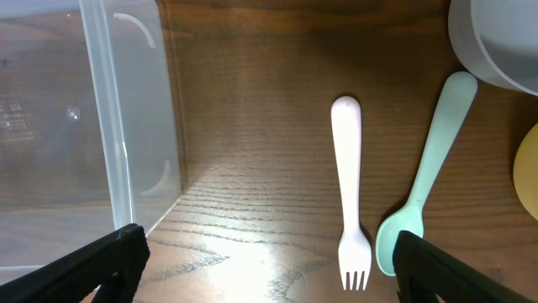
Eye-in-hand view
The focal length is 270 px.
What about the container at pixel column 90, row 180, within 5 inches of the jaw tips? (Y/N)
N
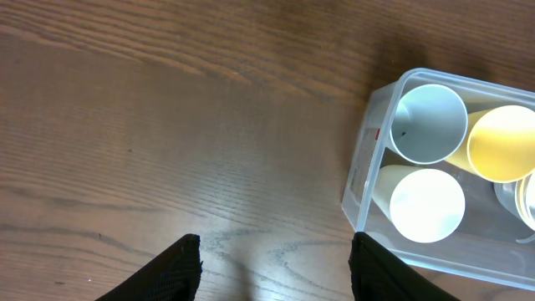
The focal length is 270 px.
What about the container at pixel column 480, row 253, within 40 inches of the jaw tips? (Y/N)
Y
